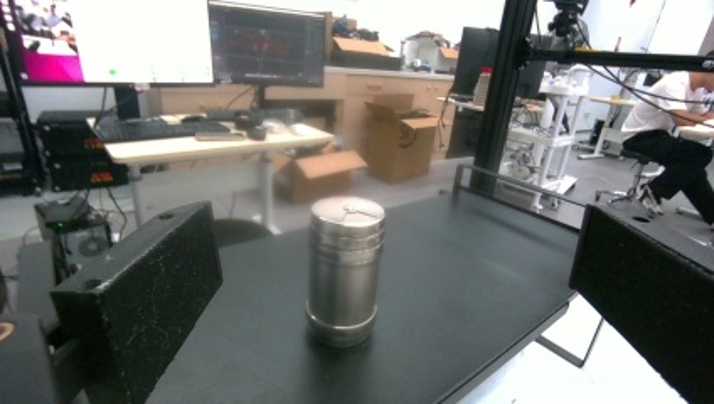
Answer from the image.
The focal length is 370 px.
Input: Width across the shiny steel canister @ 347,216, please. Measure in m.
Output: 0.036
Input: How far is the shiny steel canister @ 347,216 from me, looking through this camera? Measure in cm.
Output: 18.8
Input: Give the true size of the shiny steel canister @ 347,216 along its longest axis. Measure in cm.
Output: 8.4
